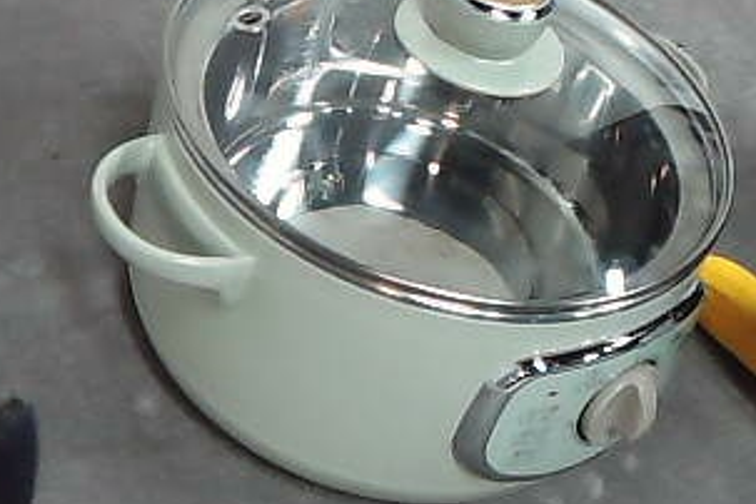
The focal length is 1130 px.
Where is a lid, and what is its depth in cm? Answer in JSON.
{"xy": [440, 180], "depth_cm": 59.4}
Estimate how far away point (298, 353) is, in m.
0.407
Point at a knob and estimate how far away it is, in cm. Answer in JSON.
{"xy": [617, 412], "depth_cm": 43.2}
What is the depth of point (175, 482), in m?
0.462
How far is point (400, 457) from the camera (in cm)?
43.0
